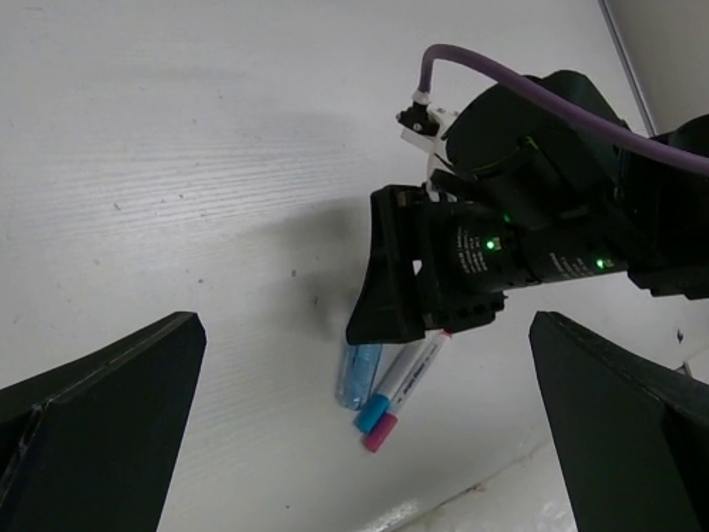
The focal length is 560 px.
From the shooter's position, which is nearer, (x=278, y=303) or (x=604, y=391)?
(x=604, y=391)

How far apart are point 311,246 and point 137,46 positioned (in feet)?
0.632

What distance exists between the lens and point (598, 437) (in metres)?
0.102

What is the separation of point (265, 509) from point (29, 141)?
281 millimetres

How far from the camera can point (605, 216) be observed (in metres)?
0.248

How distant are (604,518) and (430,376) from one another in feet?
1.193

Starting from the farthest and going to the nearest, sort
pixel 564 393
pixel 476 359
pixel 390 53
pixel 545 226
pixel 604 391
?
pixel 390 53, pixel 476 359, pixel 545 226, pixel 564 393, pixel 604 391

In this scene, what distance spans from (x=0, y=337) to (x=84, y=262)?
0.204 feet

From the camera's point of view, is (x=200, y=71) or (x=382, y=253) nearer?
(x=382, y=253)

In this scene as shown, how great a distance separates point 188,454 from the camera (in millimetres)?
358

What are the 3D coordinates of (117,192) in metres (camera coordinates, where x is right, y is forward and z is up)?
(-0.157, 0.378, 0.049)

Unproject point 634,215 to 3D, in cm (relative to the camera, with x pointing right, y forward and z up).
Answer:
(12.7, 24.4, 2.3)

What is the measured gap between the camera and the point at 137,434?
11.6 centimetres

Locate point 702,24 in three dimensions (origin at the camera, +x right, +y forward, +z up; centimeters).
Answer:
(46.9, 71.5, 32.5)

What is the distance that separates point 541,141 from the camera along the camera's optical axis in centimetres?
23.7

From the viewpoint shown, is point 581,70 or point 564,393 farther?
point 581,70

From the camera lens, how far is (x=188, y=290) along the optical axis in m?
0.385

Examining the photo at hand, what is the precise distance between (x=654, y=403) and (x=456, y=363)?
1.320 ft

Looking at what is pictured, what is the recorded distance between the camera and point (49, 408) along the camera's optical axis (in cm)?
8.8

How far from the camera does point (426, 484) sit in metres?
0.432

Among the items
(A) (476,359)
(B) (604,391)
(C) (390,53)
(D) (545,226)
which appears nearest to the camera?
(B) (604,391)

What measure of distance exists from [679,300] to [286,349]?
20.54 inches

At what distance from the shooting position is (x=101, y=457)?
0.103 m
